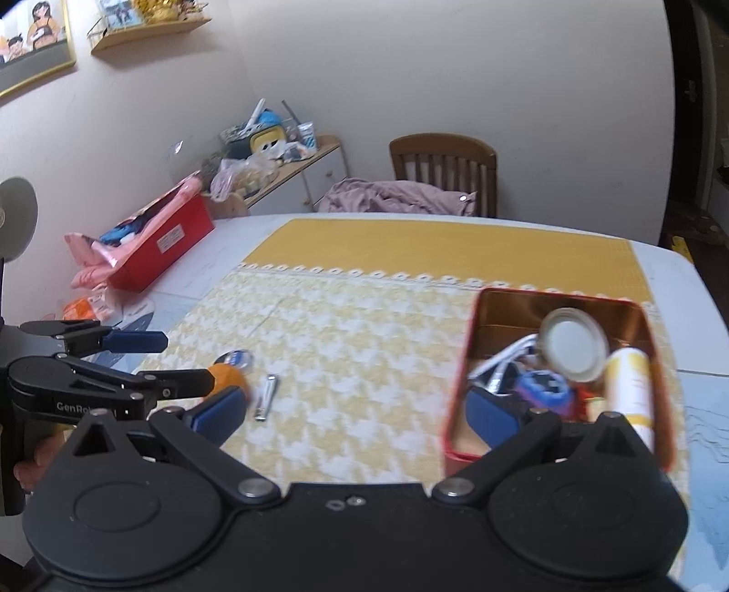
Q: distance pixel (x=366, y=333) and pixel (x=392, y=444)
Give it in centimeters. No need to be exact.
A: My estimate is 15 cm.
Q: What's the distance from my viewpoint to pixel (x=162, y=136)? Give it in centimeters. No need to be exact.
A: Somewhere near 84 cm.
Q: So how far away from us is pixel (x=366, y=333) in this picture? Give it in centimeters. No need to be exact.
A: Its depth is about 40 cm.
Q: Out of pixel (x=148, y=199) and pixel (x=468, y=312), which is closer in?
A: Pretty sure it's pixel (x=468, y=312).
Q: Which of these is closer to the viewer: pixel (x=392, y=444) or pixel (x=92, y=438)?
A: The closer one is pixel (x=92, y=438).
